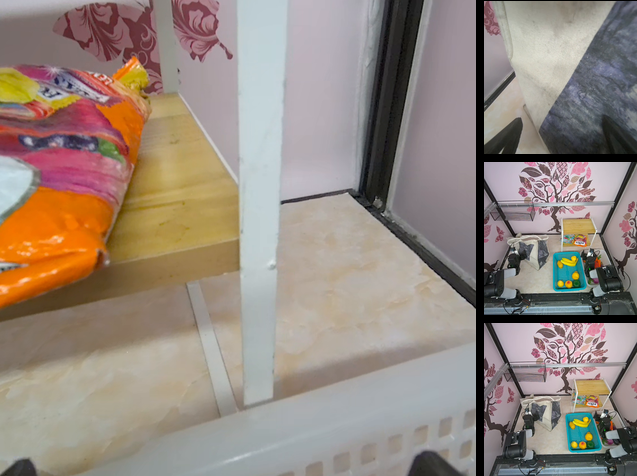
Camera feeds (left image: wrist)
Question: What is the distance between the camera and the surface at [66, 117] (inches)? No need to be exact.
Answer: 6 inches

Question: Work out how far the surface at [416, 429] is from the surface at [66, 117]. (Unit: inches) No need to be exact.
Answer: 6 inches

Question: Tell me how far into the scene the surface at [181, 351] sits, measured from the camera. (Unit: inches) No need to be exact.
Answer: 12 inches

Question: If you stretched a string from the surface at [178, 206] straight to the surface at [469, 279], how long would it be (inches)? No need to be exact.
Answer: 16 inches

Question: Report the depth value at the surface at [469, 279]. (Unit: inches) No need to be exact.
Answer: 17 inches

